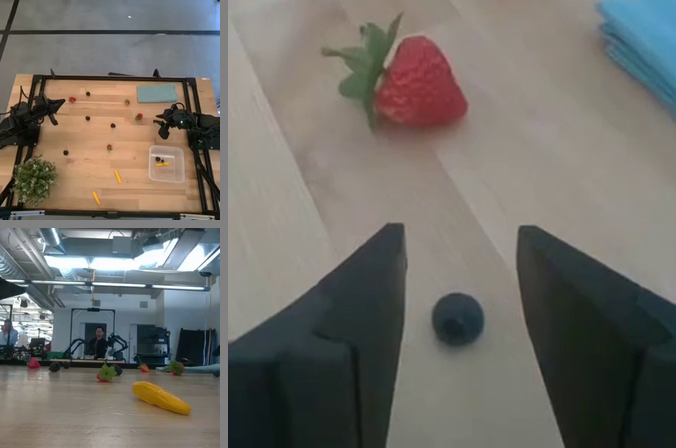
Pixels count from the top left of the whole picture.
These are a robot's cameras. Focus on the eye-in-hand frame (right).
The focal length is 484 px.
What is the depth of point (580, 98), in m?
0.193
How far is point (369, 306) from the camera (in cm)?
7.7
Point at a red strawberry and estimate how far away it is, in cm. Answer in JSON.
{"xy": [406, 82], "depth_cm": 16.1}
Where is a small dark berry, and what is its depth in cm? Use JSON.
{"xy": [457, 317], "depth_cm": 14.0}
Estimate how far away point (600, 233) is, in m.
0.163
